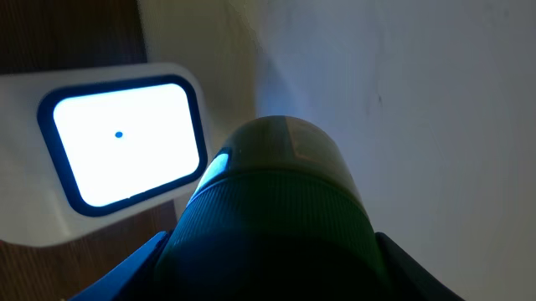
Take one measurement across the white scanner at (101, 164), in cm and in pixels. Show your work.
Real size ≈ 9.1 cm
Opposite edges: (94, 68), (107, 225)
Size in the image = √((107 − 94)² + (225 − 68)²) = 158 px
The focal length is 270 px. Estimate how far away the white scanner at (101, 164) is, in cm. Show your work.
Distance = focal length × real size / size in the image = 270 × 9.1 / 158 = 15.6 cm
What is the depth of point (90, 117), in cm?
14.9
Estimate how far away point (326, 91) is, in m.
0.187
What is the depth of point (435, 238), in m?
0.174
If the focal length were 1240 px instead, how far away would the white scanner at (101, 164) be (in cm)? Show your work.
Distance = focal length × real size / size in the image = 1240 × 9.1 / 158 = 71.4 cm
